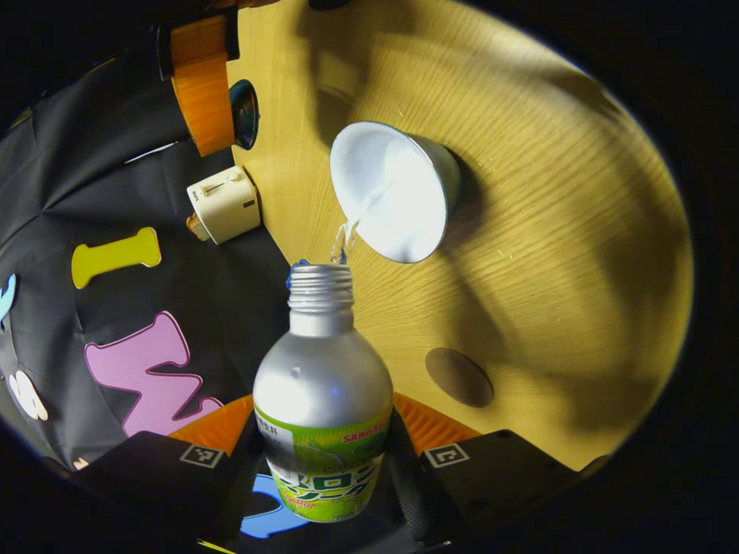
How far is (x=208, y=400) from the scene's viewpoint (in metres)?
0.362

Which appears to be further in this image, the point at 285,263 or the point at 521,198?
the point at 285,263

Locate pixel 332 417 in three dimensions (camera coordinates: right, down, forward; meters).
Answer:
(-0.011, 0.058, 0.076)

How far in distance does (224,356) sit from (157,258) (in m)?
0.357

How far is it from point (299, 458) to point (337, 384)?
46 mm

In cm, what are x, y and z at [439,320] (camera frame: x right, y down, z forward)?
(7.6, 5.1, 25.2)

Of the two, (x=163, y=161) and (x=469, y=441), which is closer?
(x=469, y=441)

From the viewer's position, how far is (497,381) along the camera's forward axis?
21.3 centimetres

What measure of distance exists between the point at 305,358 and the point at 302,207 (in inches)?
14.01

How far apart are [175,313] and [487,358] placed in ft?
1.956

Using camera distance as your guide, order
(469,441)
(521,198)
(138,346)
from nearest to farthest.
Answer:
(469,441), (521,198), (138,346)

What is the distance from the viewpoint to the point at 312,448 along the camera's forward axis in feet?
0.240

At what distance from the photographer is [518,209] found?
127 millimetres

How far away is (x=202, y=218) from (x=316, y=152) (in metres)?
0.384

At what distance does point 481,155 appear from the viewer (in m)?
0.125

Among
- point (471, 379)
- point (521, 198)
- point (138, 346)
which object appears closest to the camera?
point (521, 198)

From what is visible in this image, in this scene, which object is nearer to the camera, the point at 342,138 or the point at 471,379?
the point at 342,138

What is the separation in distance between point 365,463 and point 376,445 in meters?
0.013

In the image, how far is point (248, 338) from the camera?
487 millimetres

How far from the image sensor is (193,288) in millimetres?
483

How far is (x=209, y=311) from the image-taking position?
47.5 cm

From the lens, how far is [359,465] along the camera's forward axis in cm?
8.0

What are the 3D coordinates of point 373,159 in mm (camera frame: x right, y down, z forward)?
(6, -85, 141)
